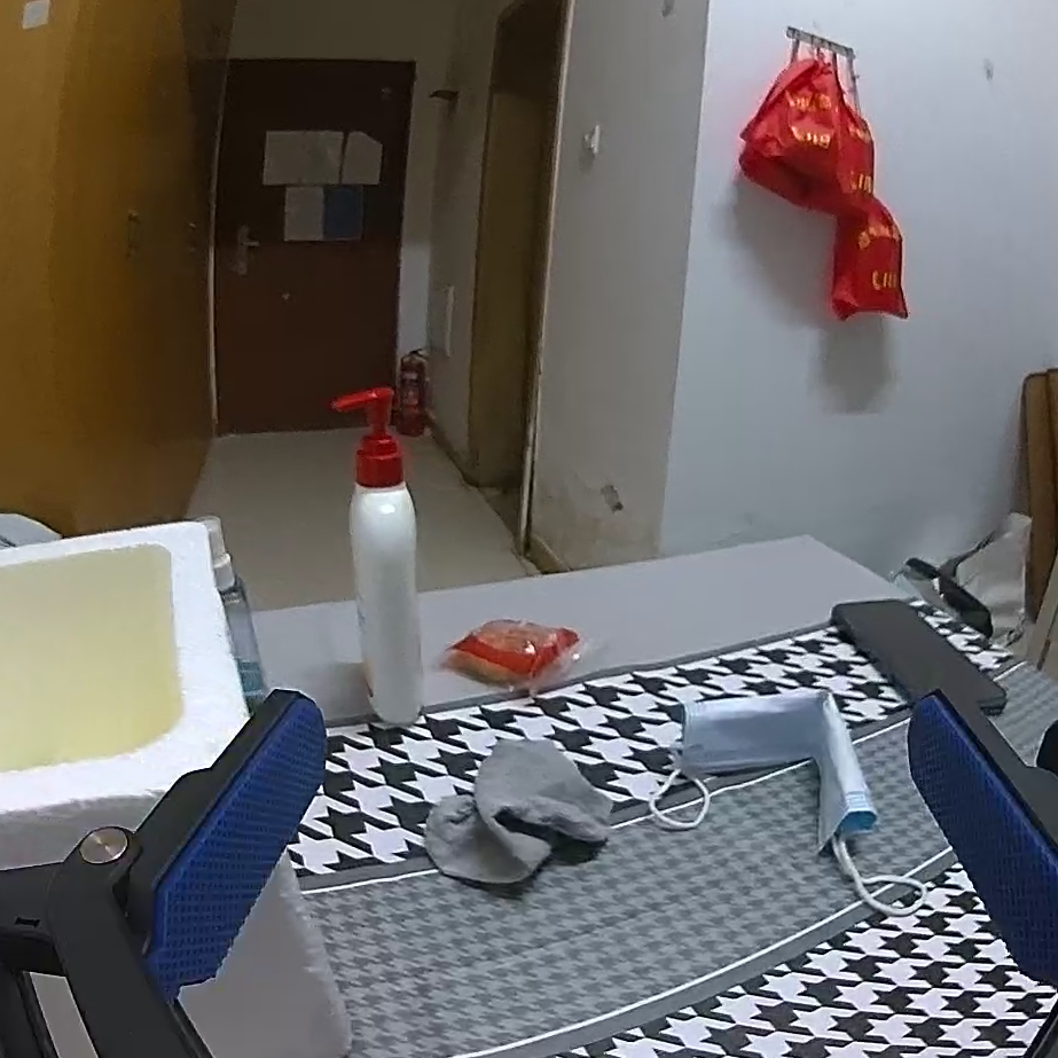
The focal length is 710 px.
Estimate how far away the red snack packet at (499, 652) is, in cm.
48.8
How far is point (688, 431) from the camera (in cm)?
151.7
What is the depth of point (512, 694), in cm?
44.5
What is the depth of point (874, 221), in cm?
144.6
